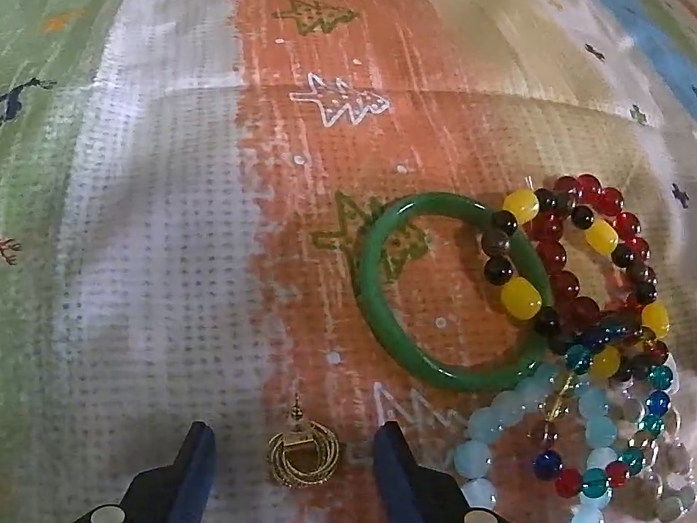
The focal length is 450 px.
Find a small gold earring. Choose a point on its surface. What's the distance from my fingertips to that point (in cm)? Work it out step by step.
Where the fingertips would meet: pixel (292, 443), depth ≈ 13.1 cm
Small gold earring: pixel (304, 436), depth ≈ 12.3 cm
Forward = object depth - fingertip depth = 12.3 - 13.1 = -0.8 cm
Right of the fingertips ≈ 0.3 cm
Down from the fingertips ≈ -0.4 cm
Straight-line distance = √(forward² + right² + down²) = √((-0.8)² + 0.3² + (-0.4)²) = 0.9 cm
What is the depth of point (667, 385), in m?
0.12
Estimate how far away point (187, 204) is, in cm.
14.4
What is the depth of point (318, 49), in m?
0.18
